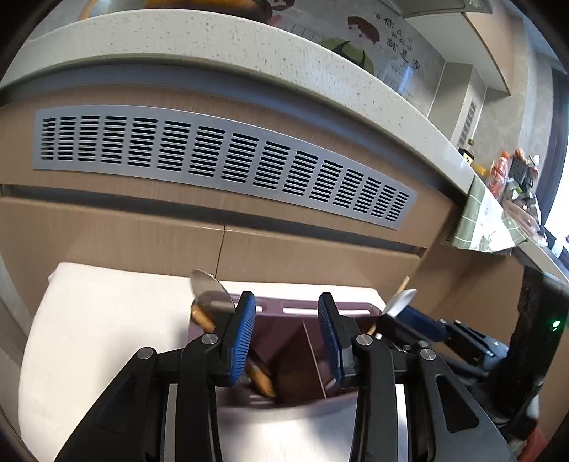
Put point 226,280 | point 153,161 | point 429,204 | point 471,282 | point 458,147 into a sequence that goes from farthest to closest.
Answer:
point 458,147, point 471,282, point 429,204, point 226,280, point 153,161

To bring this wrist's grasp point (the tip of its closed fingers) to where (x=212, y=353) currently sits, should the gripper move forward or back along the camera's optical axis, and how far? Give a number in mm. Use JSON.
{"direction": "back", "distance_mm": 60}

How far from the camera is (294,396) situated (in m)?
0.156

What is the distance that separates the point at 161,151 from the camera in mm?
192

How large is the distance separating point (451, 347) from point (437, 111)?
1.148 meters

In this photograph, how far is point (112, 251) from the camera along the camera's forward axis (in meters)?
0.234

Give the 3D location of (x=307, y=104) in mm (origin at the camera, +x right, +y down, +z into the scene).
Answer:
(25, -150, 208)

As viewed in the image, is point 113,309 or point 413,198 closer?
point 113,309

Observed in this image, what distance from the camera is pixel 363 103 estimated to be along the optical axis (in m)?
0.196

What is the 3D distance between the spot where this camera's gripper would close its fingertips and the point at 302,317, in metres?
0.060

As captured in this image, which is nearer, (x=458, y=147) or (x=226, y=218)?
(x=226, y=218)

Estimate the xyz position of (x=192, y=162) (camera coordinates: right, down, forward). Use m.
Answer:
(-0.100, -0.083, 0.210)

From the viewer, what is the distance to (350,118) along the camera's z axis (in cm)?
22.8

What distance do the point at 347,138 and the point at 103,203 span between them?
32.1cm

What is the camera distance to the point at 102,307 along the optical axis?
0.634ft

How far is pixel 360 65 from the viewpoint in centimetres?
62.8

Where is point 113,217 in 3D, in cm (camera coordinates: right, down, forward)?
(-21.7, -2.9, 21.3)

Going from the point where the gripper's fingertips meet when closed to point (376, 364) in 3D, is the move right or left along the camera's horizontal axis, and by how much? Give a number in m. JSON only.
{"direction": "right", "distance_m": 0.032}

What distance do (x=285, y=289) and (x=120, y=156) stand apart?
0.302 metres

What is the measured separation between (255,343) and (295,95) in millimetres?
254

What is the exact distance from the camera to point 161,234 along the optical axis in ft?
0.817

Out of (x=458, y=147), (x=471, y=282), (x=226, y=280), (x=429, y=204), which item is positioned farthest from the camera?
(x=458, y=147)

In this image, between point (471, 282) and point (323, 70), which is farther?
point (471, 282)

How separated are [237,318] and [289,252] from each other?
0.774 ft

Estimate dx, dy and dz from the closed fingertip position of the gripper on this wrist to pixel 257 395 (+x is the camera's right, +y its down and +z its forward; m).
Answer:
(-0.029, 0.129, 0.056)

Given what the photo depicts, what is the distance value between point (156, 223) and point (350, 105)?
0.873ft

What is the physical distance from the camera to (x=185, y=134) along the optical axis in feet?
0.626
